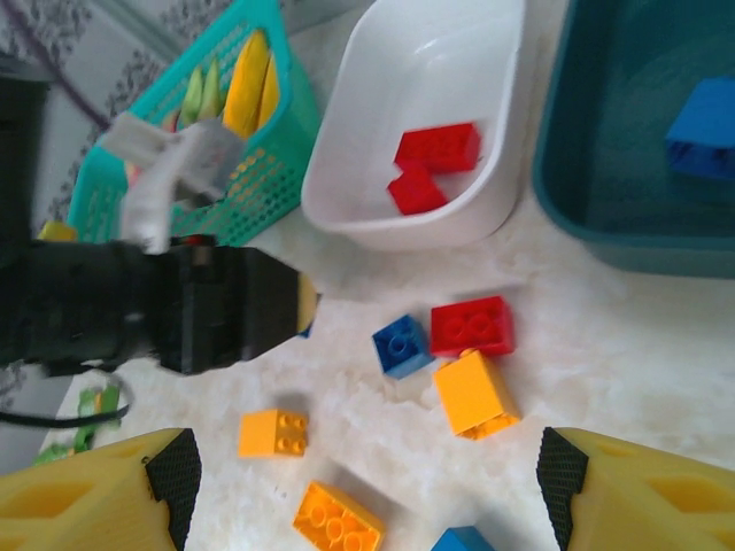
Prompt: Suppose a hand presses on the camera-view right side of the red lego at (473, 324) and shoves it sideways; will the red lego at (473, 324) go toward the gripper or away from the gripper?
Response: toward the gripper

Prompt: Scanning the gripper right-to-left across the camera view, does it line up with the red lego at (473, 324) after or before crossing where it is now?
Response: before

